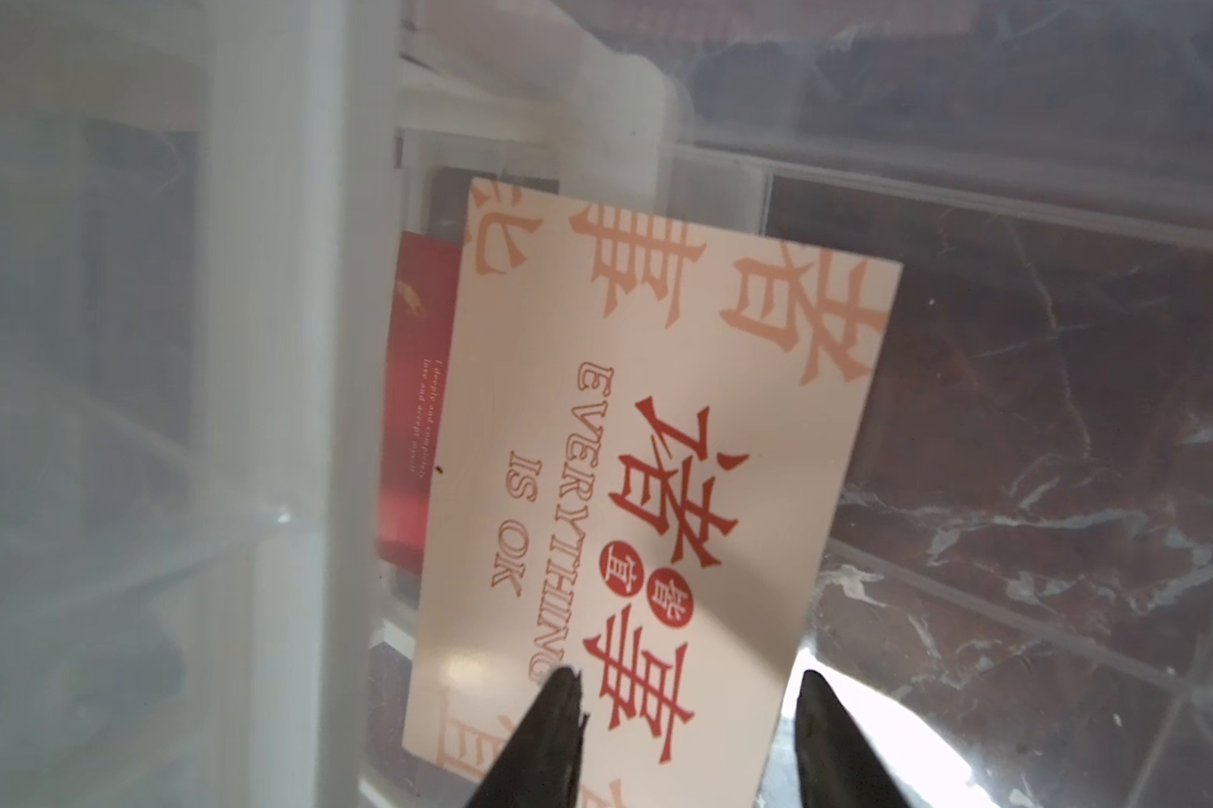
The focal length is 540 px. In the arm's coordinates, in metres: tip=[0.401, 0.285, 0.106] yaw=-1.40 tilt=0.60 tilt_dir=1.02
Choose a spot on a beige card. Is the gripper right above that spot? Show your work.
Beige card: at (664, 352)
Going straight down, the gripper lands at: (719, 647)
Gap right in the image ≈ -0.013 m
Gap up in the image ≈ 0.055 m
Image right, in the arm's axes = (cos(yaw), sin(yaw)) = (cos(-1.40), sin(-1.40)) = (0.170, -0.985)
Image up, in the arm's axes = (-sin(yaw), cos(yaw)) = (0.985, 0.170)
Move = gap right * image right + gap up * image up = -0.013 * (0.170, -0.985) + 0.055 * (0.985, 0.170) = (0.052, 0.022) m
Target = tip + move = (0.401, 0.285) + (0.052, 0.022) = (0.453, 0.307) m
Distance to move = sqrt(0.052^2 + 0.022^2) = 0.056 m
Lined up (within 0.02 m)? 0.056 >= 0.02, so no
